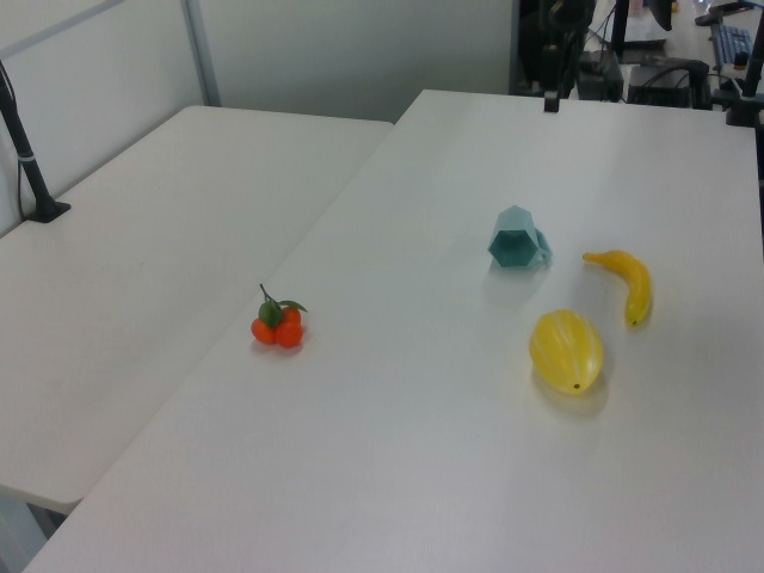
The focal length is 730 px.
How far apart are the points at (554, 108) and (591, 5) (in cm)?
14.6
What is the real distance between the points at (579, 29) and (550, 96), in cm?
9.8
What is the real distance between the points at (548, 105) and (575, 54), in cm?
9.5
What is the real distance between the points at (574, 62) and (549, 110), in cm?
10.3
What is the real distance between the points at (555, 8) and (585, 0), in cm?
4.1
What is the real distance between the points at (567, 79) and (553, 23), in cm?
13.8
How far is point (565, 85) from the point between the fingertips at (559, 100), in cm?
4.4
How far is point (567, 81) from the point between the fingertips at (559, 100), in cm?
4.5
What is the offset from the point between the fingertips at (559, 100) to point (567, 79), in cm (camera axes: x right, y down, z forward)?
1.8, -3.9, 1.9
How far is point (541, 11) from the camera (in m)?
1.032
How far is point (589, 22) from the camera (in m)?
1.026
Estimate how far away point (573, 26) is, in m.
1.017
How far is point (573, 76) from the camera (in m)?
1.136
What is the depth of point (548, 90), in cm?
104.2
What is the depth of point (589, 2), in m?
1.006
